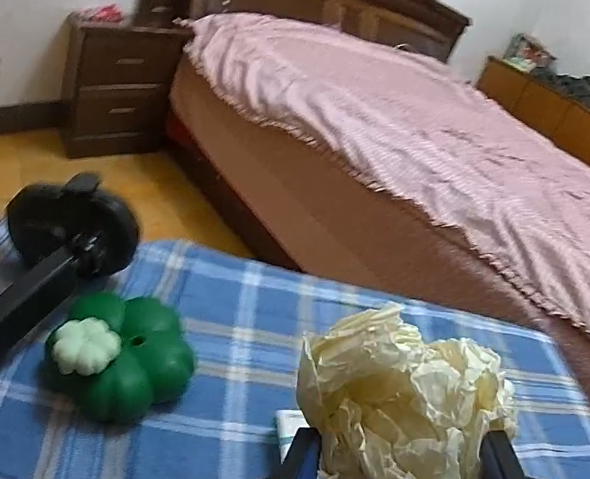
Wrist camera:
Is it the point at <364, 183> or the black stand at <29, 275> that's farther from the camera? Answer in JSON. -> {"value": "point at <364, 183>"}
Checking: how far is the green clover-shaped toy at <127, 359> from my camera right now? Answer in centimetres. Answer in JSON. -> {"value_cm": 24.6}
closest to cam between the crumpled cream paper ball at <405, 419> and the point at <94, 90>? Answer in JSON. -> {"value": "crumpled cream paper ball at <405, 419>"}
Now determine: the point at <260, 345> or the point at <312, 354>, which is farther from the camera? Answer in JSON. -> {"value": "point at <260, 345>"}
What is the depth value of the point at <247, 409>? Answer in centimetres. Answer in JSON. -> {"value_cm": 27.2}
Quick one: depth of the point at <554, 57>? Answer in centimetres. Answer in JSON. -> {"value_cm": 313.0}
